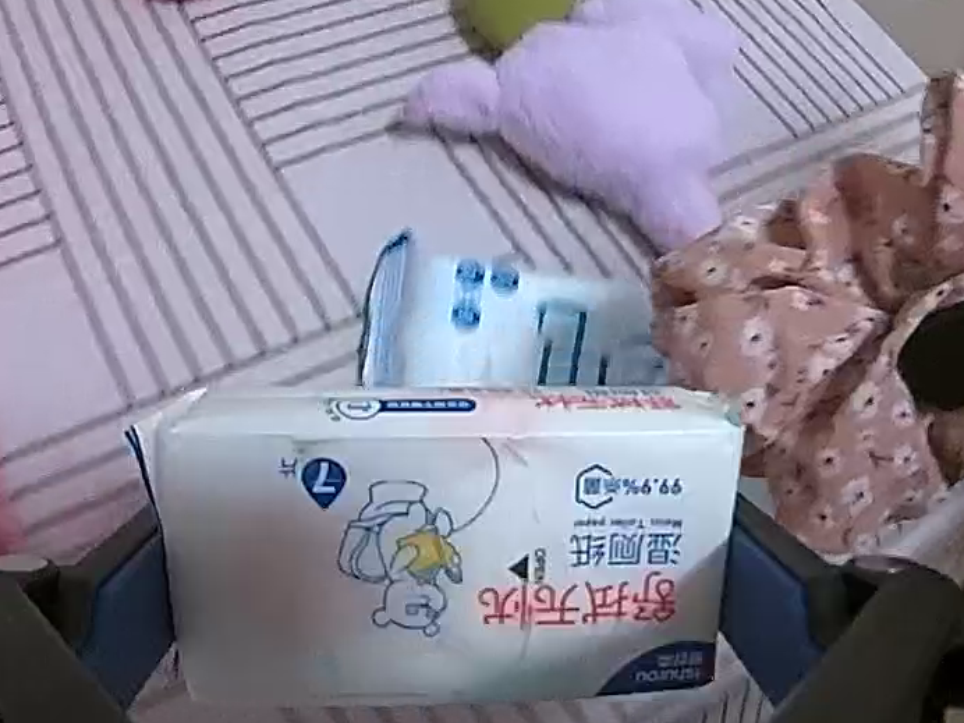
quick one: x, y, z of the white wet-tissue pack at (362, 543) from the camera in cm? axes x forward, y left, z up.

(12.9, 1.0, -3.5)

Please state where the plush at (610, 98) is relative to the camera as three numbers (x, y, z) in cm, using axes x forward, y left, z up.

(31.8, -5.3, 5.3)

